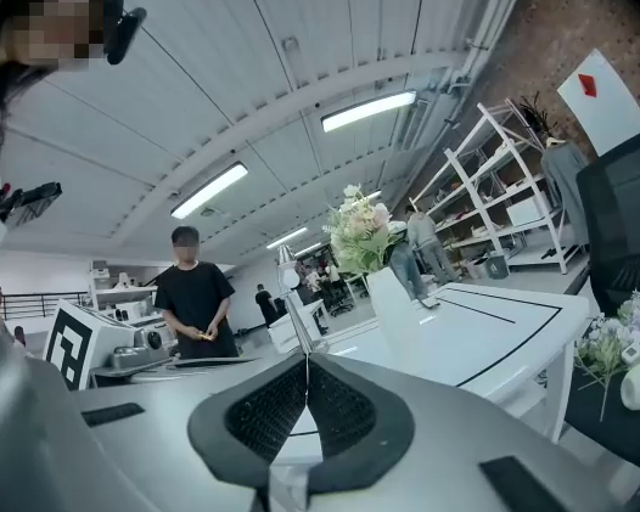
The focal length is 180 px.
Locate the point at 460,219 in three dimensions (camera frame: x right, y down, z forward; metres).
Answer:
(2.269, -0.600, 2.598)

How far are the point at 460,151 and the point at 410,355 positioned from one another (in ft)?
9.507

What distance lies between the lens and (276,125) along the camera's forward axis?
1.899m

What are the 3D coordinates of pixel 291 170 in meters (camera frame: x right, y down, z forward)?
(-0.462, -1.420, 2.905)

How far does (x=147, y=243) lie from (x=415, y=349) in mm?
4042

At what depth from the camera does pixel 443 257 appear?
278.1 cm

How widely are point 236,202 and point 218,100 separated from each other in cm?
189.8

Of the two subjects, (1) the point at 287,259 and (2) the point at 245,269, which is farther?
(2) the point at 245,269

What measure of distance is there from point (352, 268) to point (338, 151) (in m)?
3.151

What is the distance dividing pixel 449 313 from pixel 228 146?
2.230m

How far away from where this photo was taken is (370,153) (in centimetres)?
327.8

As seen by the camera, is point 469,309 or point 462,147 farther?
point 462,147

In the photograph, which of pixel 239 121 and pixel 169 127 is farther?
pixel 239 121

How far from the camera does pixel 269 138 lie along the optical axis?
80.19 inches

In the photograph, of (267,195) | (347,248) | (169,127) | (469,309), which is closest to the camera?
(347,248)

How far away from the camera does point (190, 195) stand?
72.41 inches

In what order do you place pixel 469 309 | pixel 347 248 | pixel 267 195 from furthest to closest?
pixel 267 195
pixel 469 309
pixel 347 248

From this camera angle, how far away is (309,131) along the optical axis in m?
2.224

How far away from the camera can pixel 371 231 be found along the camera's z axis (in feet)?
1.024

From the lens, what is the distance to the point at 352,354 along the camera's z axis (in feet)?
1.611

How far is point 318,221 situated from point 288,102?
3.146 meters

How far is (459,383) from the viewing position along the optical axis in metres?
0.214

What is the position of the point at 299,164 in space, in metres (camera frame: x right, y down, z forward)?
(-0.313, -1.487, 2.833)
